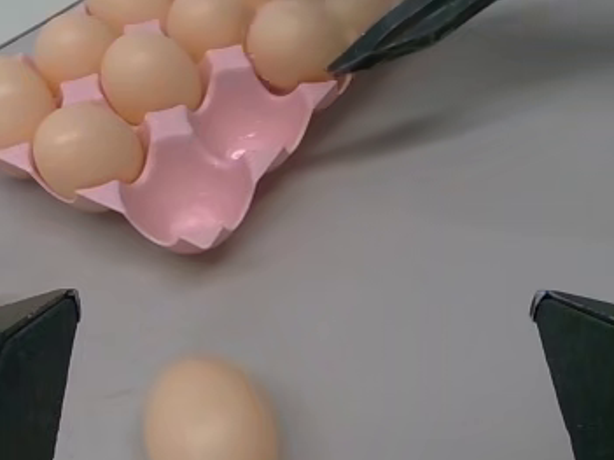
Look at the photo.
[INFO] pixel [35, 142] camera depth (cm): 24.9
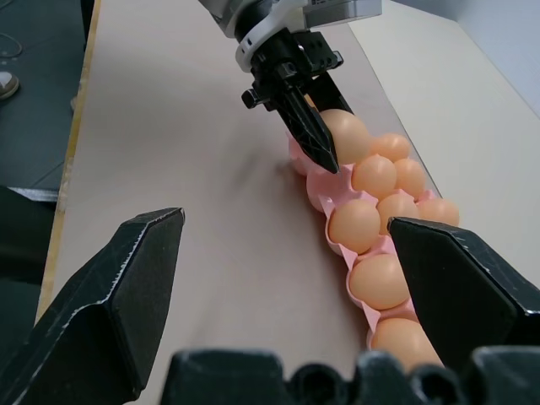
[INFO] pixel [255, 29] camera depth (cm): 23.0
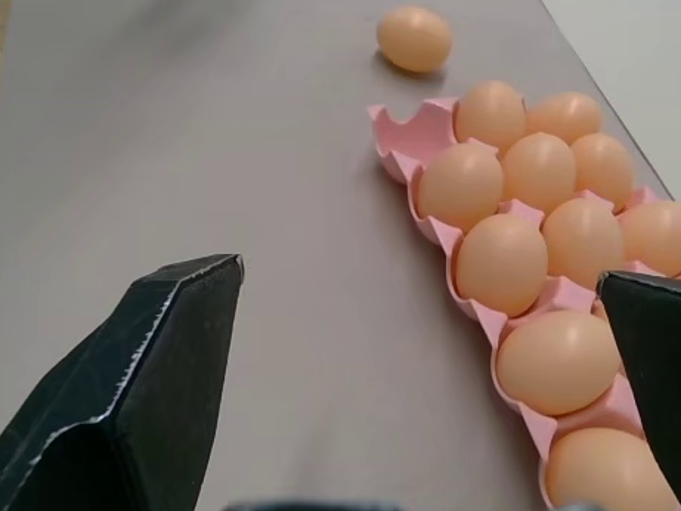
[INFO] pixel [662, 445] camera depth (cm): 8.2
